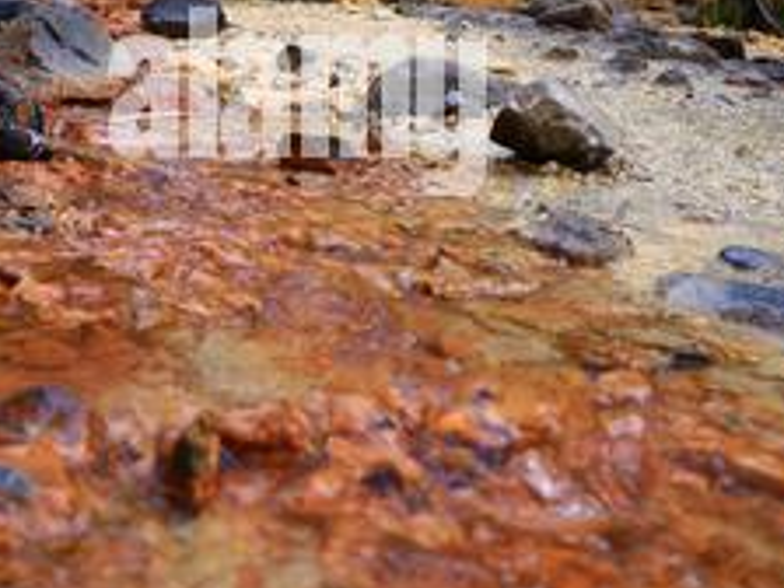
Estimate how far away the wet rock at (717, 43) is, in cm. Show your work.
Edges: (694, 37), (745, 43)
True size ≈ 25.9 cm
Apparent size = sqrt((745 - 694)^2 + (43 - 37)^2) = 51 px
Focal length ≈ 1240 px
Depth = focal length * true size / apparent size = 1240 * 25.9 / 51 = 629.7 cm
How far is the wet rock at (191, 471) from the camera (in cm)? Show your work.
Edges: (197, 416), (187, 514)
True size ≈ 12.6 cm
Apparent size = sqrt((197 - 187)^2 + (514 - 416)^2) = 99 px
Depth = focal length * true size / apparent size = 1240 * 12.6 / 99 = 157.8 cm
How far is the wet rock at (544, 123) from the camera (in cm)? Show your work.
Edges: (511, 96), (602, 170)
True size ≈ 34.3 cm
Apparent size = sqrt((602 - 511)^2 + (170 - 96)^2) = 117 px
Depth = focal length * true size / apparent size = 1240 * 34.3 / 117 = 363.5 cm
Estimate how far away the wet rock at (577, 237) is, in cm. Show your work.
Edges: (529, 222), (625, 251)
True size ≈ 23.2 cm
Apparent size = sqrt((625 - 529)^2 + (251 - 222)^2) = 100 px
Depth = focal length * true size / apparent size = 1240 * 23.2 / 100 = 287.7 cm
